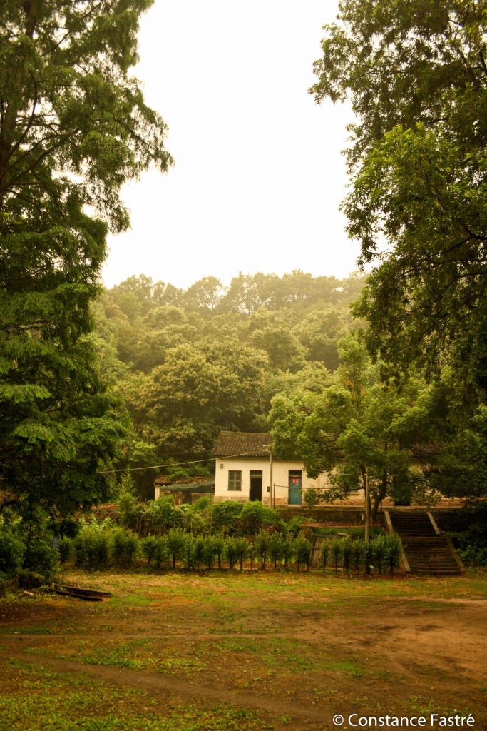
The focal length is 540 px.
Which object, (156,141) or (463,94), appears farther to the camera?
(156,141)

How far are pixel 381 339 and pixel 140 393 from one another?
2608 centimetres

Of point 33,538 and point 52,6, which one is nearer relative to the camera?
point 52,6

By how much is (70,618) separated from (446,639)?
23.8 ft

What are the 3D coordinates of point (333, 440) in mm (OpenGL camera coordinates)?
(3776, -3162, -22609)

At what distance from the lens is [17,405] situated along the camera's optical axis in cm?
876

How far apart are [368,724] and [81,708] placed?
9.83 ft

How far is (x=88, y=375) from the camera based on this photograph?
10.3 metres

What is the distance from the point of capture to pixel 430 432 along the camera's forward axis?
20031mm

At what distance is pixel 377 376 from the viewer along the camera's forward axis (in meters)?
28.3

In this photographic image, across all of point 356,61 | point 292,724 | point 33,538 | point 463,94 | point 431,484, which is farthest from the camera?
point 431,484

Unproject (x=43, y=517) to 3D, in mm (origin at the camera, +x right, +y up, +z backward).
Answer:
(-4477, -3413, -12062)

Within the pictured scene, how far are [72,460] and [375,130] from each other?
888 cm

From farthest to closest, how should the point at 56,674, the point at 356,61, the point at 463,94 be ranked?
the point at 356,61, the point at 463,94, the point at 56,674

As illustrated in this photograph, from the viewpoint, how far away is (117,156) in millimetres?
9766

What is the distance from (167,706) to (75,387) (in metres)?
5.98

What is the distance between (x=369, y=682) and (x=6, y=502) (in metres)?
7.38

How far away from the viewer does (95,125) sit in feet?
32.9

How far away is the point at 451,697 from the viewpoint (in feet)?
21.3

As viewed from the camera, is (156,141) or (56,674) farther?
(156,141)

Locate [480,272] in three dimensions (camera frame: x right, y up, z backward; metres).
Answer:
(4.06, 1.59, -9.22)

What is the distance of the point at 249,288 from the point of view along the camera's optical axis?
2744 inches

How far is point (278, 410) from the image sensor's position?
2430cm
